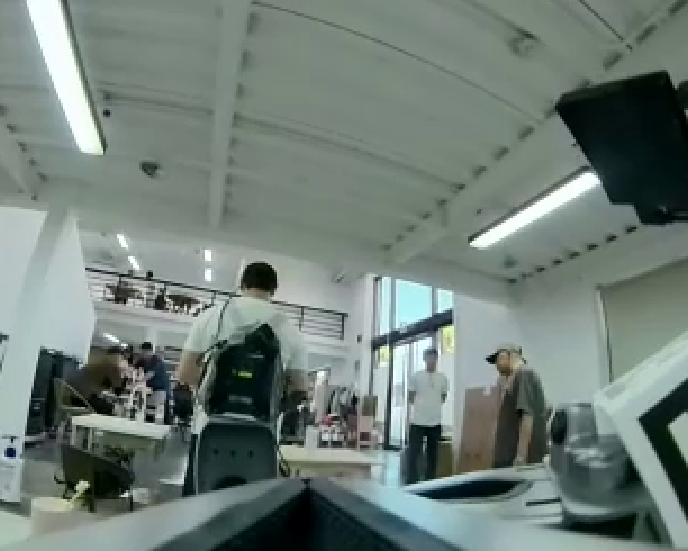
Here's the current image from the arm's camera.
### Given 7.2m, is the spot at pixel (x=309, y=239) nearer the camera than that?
Yes

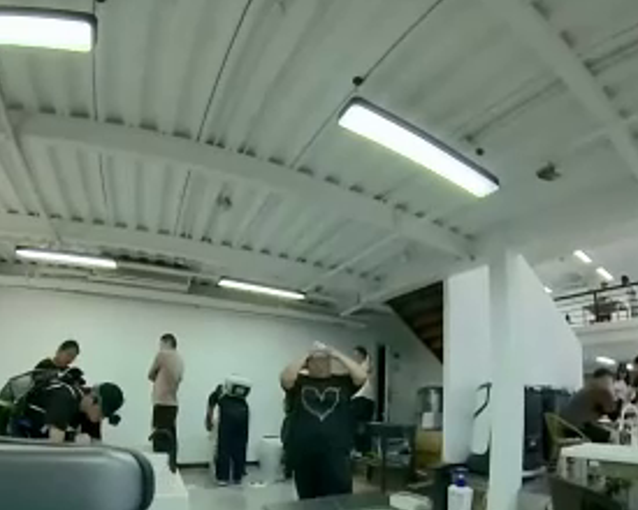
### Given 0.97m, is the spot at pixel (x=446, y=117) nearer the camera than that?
No

